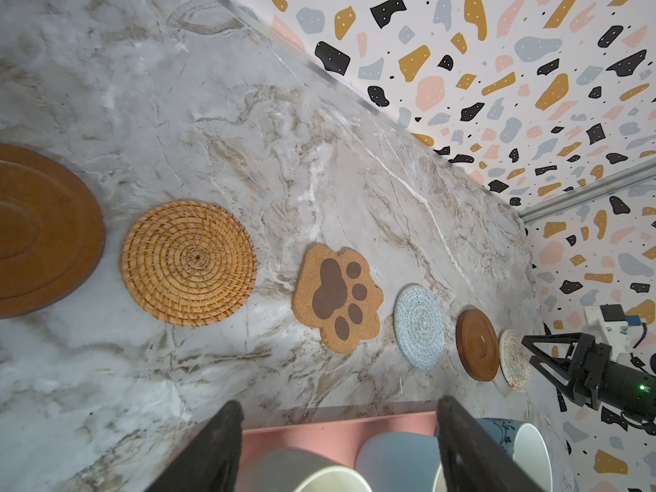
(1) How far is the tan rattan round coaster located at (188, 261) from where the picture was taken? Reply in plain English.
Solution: The distance from the camera to the tan rattan round coaster located at (188, 261) is 245 mm.
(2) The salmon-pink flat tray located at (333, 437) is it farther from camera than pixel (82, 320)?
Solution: yes
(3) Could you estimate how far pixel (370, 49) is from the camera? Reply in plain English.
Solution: The picture puts pixel (370, 49) at a depth of 433 mm.
